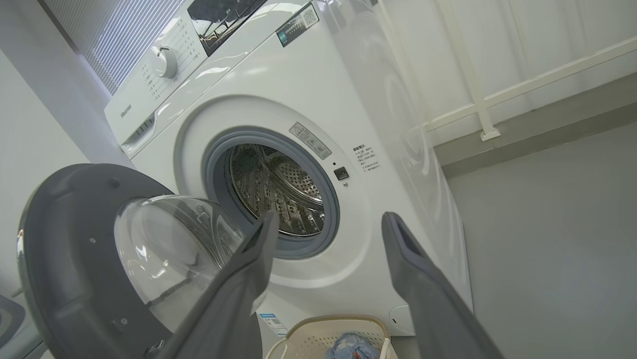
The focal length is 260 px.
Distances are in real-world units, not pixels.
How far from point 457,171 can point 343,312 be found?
2.516 feet

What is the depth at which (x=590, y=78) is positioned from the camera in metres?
0.94

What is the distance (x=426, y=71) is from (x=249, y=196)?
0.86 meters

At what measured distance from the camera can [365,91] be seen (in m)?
0.39

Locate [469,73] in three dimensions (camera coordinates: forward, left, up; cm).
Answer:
(96.0, -56.6, 39.8)

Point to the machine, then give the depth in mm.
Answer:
(302, 80), 381 mm

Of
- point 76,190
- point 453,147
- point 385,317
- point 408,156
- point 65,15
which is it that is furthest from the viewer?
point 65,15

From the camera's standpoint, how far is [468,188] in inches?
38.91

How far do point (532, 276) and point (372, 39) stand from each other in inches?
24.92

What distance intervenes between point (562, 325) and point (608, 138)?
0.72 m

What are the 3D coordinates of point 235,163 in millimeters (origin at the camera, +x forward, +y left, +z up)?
(668, 210, 41)

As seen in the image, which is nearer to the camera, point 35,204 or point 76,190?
point 35,204

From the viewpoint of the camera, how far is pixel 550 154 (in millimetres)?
898

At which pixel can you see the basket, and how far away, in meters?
(312, 331), 0.654 meters

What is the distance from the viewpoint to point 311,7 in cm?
32.9

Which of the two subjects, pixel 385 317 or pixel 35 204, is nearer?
pixel 35 204

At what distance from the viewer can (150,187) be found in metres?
0.45

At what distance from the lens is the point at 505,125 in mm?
1099

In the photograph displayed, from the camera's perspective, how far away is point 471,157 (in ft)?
3.40
